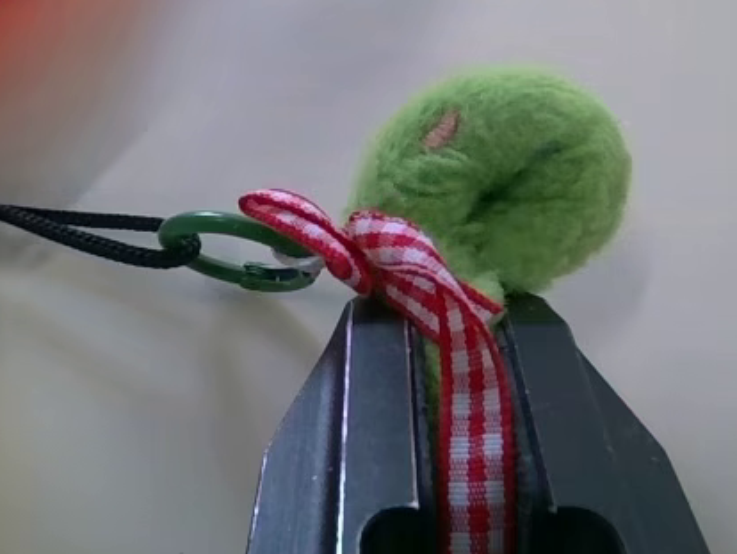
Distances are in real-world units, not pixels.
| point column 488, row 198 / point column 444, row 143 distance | 1.0 cm |
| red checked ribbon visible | yes |
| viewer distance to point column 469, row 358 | 6.7 cm |
